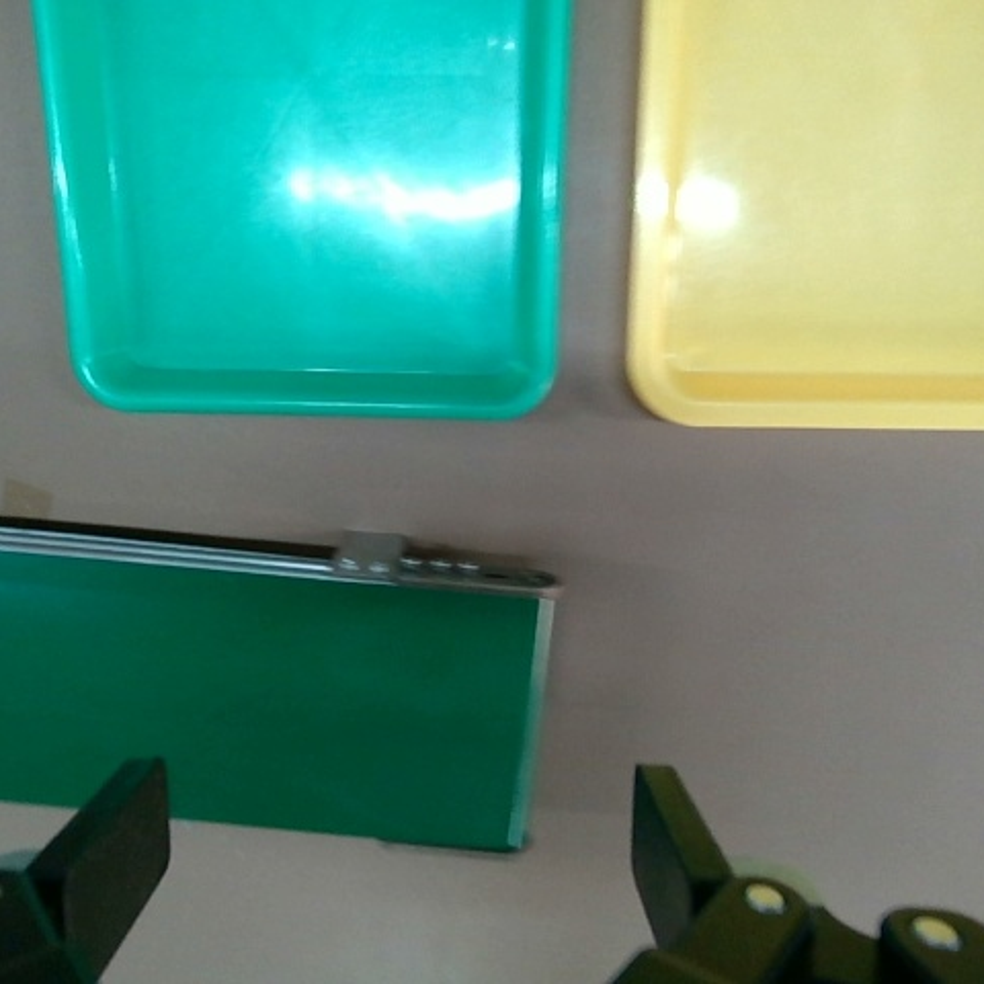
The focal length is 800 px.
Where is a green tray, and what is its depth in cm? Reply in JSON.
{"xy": [306, 193], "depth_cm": 40.9}
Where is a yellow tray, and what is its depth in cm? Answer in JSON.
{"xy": [872, 230], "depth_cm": 40.1}
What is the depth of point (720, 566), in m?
0.452
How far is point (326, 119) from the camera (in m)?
0.399
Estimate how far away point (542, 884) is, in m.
0.514
